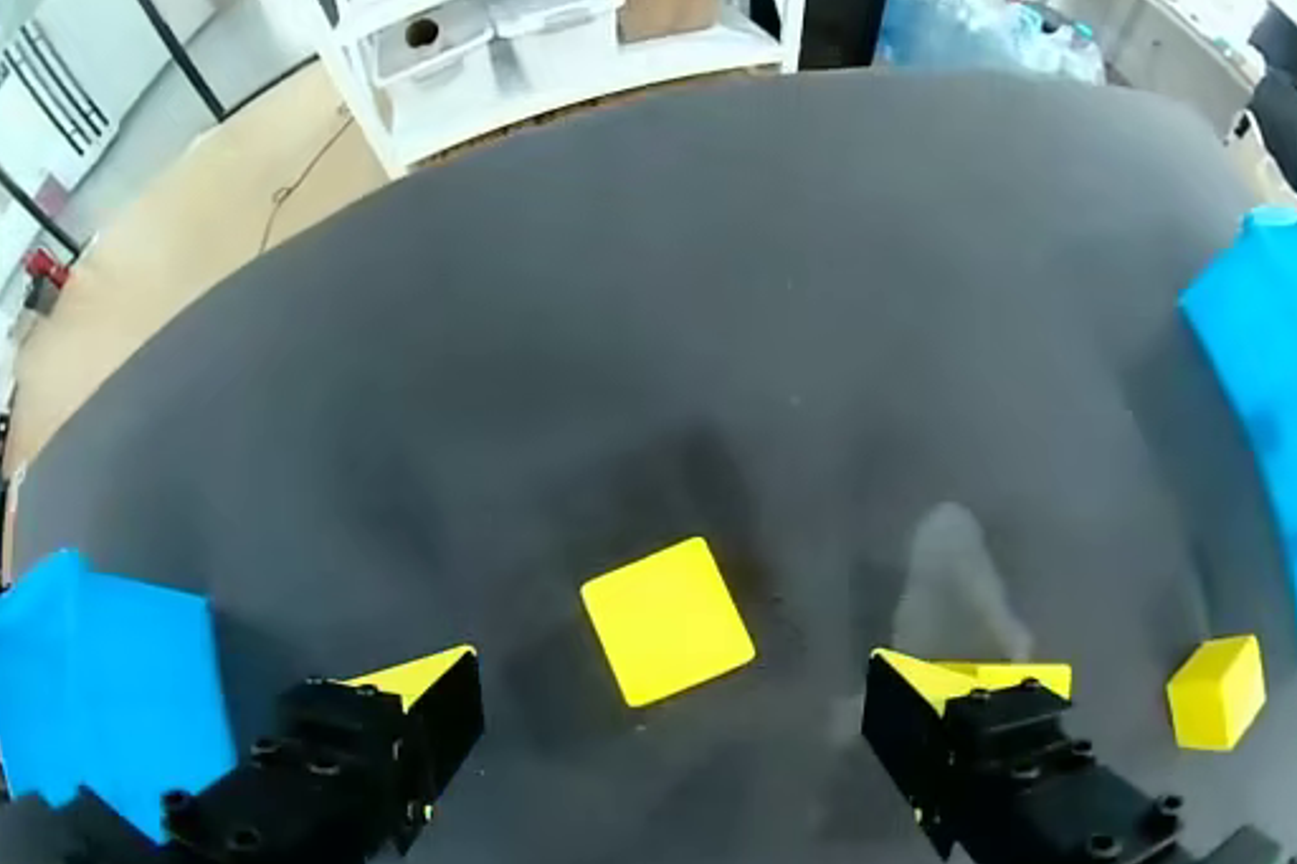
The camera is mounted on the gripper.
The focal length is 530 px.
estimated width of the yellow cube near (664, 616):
3.0 cm
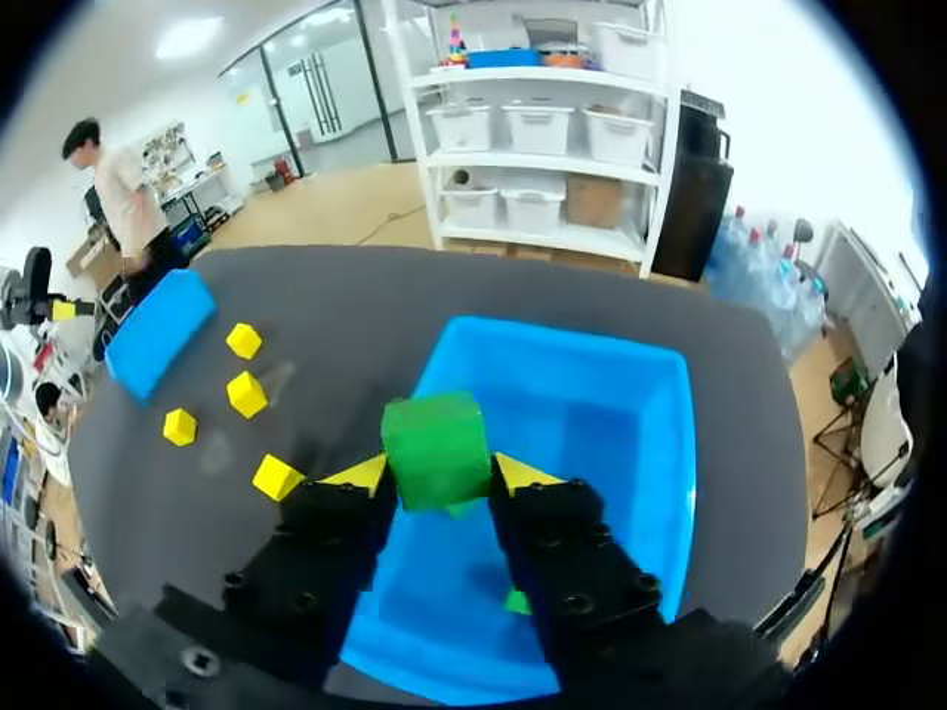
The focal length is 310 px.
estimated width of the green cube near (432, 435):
3.8 cm
